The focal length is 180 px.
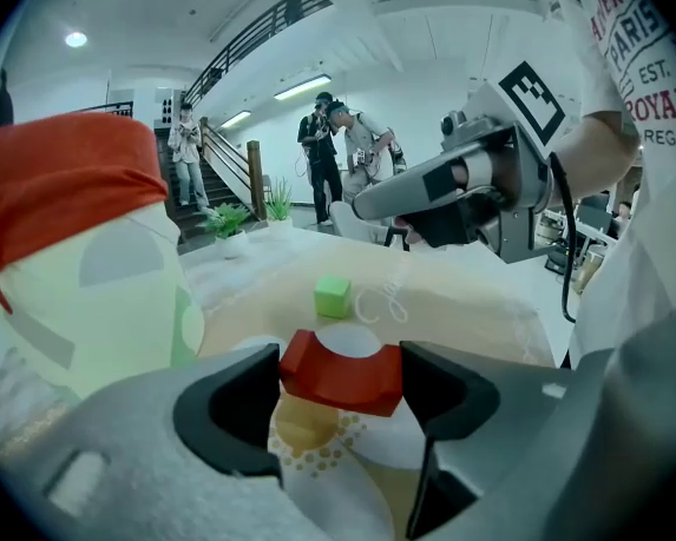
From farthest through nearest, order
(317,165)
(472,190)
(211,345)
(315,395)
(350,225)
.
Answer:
1. (317,165)
2. (350,225)
3. (211,345)
4. (472,190)
5. (315,395)

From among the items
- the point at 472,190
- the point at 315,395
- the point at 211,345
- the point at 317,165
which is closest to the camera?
the point at 315,395

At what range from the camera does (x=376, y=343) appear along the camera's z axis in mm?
152

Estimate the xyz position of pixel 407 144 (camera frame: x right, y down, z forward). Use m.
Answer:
(1.080, -1.931, 2.262)

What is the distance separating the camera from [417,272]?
257mm

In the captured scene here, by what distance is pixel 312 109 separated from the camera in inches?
102.48

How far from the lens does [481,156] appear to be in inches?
3.47

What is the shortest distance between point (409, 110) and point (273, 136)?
9.470 feet

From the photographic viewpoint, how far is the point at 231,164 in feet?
9.097

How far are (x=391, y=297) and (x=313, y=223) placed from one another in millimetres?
2487

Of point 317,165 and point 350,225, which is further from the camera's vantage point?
point 317,165

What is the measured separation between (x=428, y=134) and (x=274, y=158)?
318.9 centimetres

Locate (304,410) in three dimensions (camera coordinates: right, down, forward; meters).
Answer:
(-0.022, 0.094, 0.102)

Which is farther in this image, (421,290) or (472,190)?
(421,290)

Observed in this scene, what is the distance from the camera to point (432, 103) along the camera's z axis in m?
1.786

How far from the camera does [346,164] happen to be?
2.853m

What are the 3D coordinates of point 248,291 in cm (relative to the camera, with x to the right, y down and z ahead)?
(-11.6, 2.9, 21.7)

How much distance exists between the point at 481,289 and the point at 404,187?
7.96 inches

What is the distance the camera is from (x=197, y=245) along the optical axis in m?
1.761

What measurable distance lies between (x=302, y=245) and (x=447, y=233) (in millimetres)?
270

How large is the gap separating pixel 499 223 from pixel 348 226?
67.5 centimetres

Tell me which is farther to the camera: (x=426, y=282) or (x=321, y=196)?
(x=321, y=196)

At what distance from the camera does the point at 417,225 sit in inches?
5.97
